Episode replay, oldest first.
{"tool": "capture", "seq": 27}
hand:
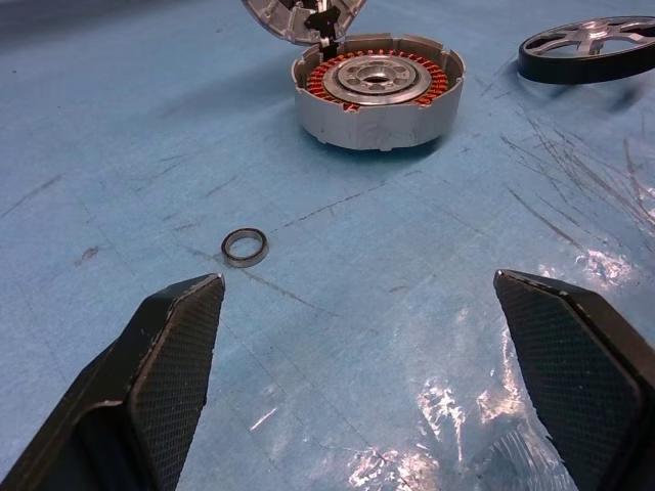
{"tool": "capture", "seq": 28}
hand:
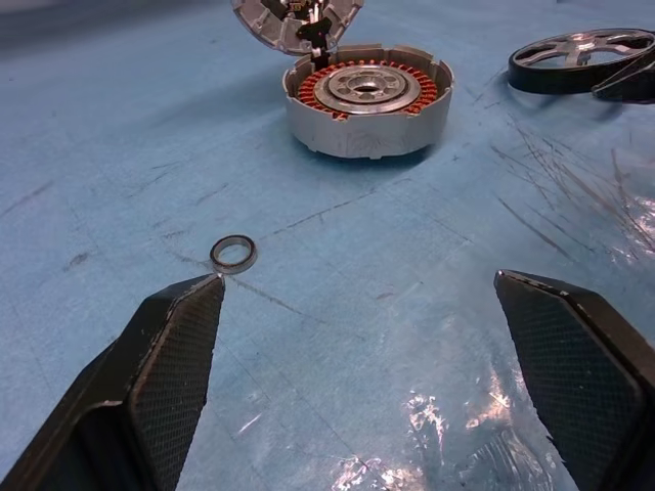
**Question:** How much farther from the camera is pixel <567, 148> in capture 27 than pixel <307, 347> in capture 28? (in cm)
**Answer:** 7 cm

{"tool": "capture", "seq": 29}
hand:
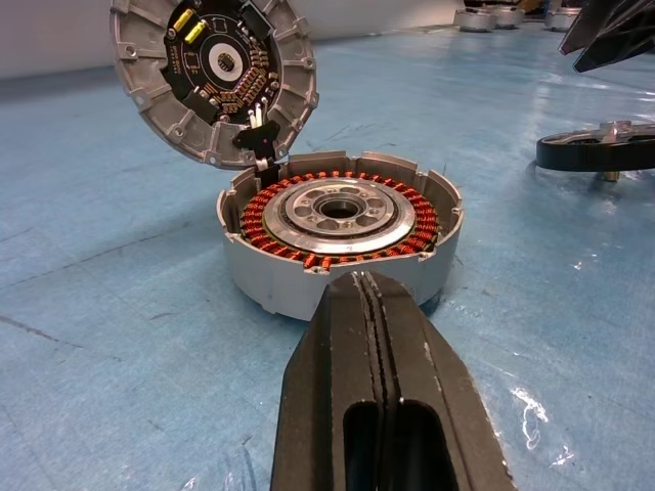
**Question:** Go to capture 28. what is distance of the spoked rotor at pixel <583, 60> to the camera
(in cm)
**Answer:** roughly 24 cm

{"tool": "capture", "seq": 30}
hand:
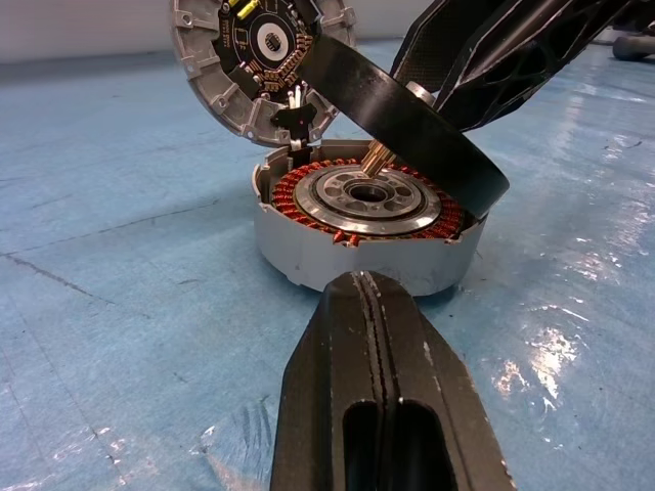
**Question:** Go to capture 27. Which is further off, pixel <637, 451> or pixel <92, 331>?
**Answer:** pixel <92, 331>

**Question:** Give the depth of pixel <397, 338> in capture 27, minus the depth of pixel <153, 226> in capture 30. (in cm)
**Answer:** -4 cm

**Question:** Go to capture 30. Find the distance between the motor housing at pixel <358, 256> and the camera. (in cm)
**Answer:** roughly 13 cm

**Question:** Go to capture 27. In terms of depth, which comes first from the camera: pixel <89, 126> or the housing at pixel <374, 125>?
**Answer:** the housing at pixel <374, 125>

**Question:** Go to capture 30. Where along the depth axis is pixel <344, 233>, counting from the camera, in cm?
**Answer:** roughly 14 cm

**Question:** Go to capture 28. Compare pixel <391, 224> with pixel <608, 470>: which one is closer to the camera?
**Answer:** pixel <608, 470>

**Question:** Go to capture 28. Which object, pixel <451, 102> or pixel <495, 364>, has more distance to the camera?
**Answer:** pixel <451, 102>

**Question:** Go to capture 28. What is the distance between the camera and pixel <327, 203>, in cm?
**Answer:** roughly 20 cm

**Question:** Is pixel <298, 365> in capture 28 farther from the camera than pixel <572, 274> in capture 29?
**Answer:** nope

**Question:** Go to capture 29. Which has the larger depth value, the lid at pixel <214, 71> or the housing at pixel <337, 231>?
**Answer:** the lid

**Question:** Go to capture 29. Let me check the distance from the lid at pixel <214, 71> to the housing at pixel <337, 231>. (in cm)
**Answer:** roughly 9 cm

